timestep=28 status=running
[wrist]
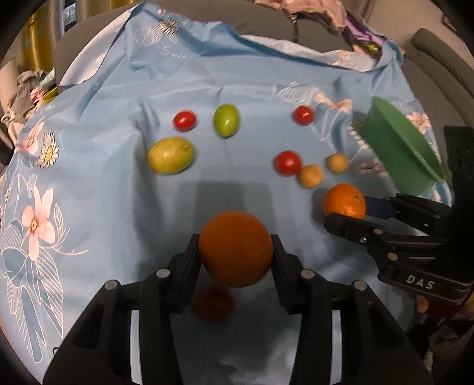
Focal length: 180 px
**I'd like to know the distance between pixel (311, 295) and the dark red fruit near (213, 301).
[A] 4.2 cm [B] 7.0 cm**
B

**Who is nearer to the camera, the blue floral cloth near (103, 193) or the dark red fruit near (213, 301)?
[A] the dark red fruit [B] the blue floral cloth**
A

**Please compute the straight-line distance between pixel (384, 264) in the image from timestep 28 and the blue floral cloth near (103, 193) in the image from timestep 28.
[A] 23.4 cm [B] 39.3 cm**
A

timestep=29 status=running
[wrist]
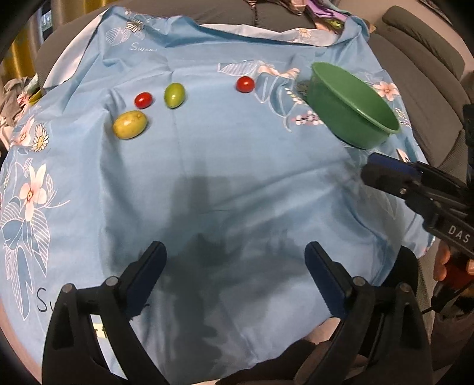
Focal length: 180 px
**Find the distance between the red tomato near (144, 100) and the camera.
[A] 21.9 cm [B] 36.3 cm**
A

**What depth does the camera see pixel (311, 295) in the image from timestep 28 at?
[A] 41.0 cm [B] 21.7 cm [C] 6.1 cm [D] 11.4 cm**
C

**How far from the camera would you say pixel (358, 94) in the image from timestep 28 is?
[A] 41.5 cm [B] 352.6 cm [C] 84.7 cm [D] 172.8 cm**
A

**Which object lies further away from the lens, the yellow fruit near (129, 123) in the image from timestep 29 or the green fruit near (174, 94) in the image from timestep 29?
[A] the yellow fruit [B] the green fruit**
B

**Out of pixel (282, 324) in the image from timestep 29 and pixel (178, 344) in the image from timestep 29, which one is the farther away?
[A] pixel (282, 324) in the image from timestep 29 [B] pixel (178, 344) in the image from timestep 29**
A

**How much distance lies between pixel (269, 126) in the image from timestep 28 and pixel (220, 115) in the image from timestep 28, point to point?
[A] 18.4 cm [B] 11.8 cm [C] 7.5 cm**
C

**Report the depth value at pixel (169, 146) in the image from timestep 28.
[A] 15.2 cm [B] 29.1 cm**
A

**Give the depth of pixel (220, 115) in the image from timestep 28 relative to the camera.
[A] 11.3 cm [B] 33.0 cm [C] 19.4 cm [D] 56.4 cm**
C

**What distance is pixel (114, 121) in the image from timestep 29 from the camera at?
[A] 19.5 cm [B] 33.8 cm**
A

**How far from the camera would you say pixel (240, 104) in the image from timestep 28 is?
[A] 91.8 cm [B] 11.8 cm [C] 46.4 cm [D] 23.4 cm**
D

